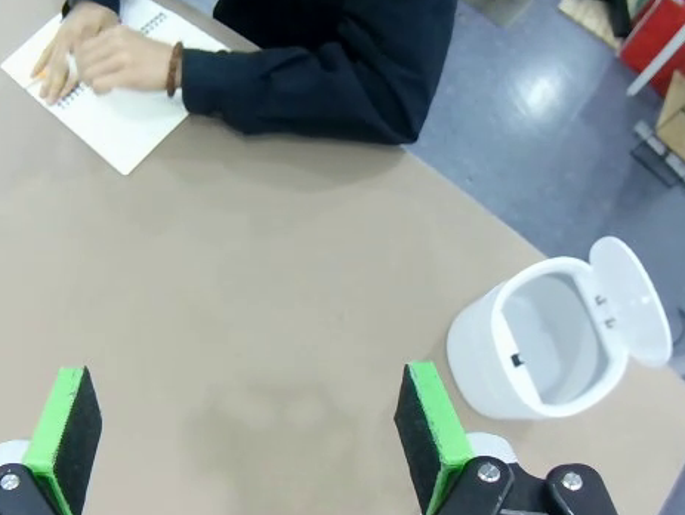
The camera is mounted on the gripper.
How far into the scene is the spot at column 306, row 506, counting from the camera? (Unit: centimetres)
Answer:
Estimated at 50.2 cm.
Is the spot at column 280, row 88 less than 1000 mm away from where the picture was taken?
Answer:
yes
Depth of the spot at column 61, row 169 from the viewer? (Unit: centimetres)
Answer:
Depth: 57.4 cm.
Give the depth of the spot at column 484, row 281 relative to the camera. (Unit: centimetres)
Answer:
About 59.3 cm.
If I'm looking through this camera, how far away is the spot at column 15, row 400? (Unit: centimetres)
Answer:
49.4 cm.
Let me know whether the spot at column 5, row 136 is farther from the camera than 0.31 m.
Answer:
yes
